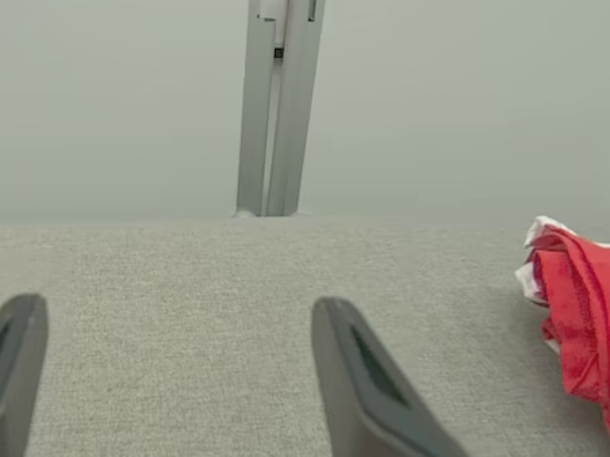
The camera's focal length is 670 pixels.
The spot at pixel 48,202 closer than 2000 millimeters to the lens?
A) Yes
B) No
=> A
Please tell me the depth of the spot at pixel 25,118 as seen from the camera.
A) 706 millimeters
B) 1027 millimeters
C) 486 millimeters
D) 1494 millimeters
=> A
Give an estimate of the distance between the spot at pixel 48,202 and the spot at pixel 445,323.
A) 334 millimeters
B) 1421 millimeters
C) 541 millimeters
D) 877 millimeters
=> C
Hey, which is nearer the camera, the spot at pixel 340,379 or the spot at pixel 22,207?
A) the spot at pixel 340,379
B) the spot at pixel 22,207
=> A
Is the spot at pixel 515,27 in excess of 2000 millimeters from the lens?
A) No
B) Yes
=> A
